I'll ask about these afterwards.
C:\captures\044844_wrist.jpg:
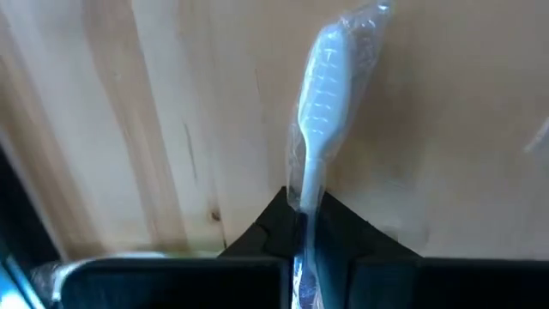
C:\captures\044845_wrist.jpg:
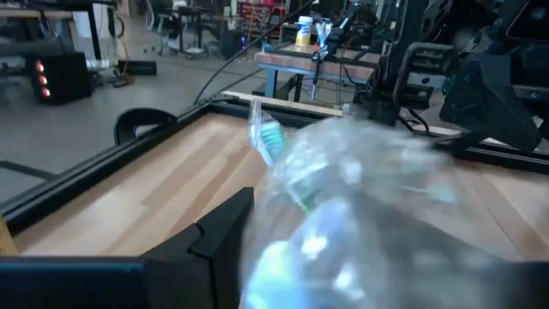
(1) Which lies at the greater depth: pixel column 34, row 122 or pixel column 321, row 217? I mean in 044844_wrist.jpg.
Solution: Pixel column 34, row 122.
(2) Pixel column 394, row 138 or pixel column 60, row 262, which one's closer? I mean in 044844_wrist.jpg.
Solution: Pixel column 394, row 138.
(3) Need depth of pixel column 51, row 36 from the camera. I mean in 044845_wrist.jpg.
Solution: 316.7 centimeters.
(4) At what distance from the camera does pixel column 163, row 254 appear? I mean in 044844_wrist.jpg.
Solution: 15.5 centimeters.
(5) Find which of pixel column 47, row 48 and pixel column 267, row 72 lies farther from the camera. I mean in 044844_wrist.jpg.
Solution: Pixel column 47, row 48.
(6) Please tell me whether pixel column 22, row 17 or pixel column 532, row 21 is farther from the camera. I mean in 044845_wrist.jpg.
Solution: Pixel column 22, row 17.
